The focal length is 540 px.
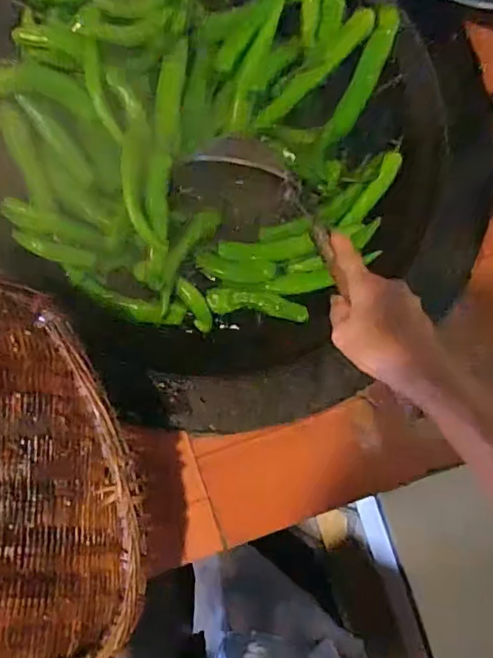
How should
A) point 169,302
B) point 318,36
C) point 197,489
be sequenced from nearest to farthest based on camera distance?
1. point 197,489
2. point 169,302
3. point 318,36

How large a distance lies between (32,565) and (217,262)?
38.8 cm

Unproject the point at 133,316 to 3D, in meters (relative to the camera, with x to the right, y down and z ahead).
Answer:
(-0.134, -0.010, 0.606)

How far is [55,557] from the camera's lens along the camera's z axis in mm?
485

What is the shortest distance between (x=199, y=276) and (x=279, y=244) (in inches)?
3.97

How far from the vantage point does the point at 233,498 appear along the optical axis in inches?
22.26

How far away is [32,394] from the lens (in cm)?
51.6

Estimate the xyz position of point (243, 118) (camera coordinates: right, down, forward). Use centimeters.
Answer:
(-1.4, -22.8, 65.7)

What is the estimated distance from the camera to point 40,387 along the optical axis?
20.30 inches

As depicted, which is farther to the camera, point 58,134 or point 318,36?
point 318,36

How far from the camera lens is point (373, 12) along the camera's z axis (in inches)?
26.61

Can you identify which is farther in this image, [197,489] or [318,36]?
[318,36]

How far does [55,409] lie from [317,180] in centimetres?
39.6

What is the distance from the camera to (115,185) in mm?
607

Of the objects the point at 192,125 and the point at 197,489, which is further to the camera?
the point at 192,125

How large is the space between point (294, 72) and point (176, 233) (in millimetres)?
225

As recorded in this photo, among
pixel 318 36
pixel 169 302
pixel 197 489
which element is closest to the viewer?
pixel 197 489

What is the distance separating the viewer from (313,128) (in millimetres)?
678

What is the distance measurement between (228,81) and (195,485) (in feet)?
1.485

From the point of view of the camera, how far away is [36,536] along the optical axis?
49.1 centimetres

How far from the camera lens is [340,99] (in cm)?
68.0

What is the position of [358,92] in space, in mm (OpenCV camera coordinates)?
(114, -255, 680)
